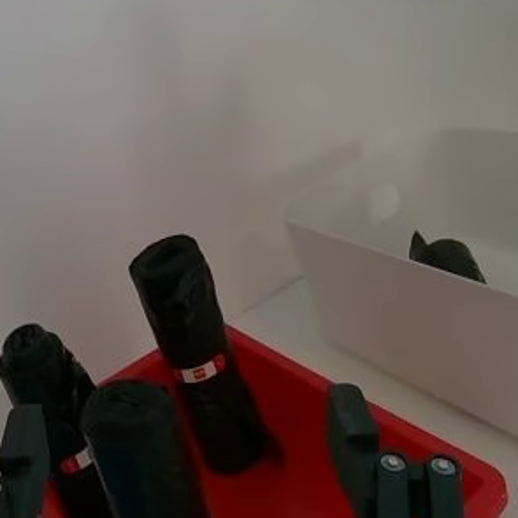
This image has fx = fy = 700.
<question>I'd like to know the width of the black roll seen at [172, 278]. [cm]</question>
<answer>3.7 cm.</answer>
